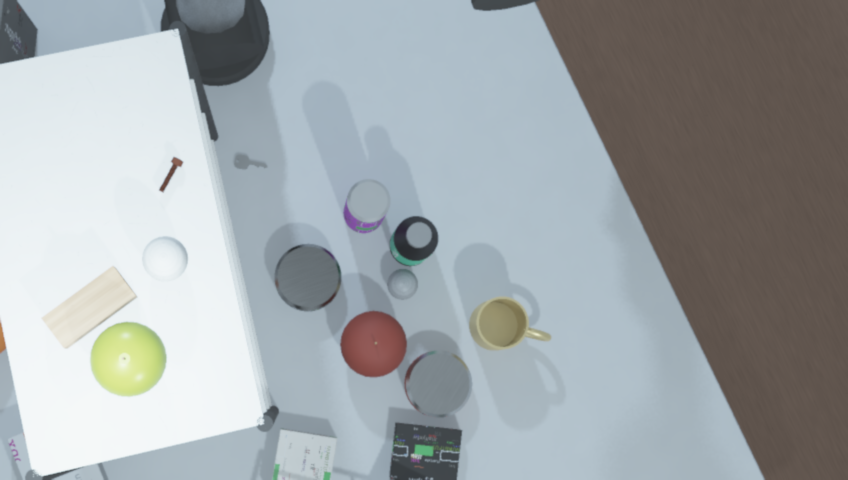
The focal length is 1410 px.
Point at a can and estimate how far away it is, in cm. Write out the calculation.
Pixel: (366, 205)
Edges: (347, 196), (385, 215)
Size in pixels = √((385 - 347)² + (215 - 196)²) = 42 px
True size ≈ 5.2 cm
Depth = focal length × true size / size in pixels = 1410 × 5.2 / 42 = 174.6 cm
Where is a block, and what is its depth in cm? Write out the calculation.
Pixel: (89, 307)
Edges: (53, 334), (125, 281)
Size in pixels = √((125 - 53)² + (334 - 281)²) = 89 px
True size ≈ 7.6 cm
Depth = focal length × true size / size in pixels = 1410 × 7.6 / 89 = 120.4 cm
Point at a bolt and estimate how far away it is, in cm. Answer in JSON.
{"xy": [171, 172], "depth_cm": 125.8}
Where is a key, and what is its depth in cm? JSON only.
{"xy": [246, 162], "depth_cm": 183.0}
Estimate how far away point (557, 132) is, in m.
1.88
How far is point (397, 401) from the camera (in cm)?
182.1
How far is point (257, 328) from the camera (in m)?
1.81
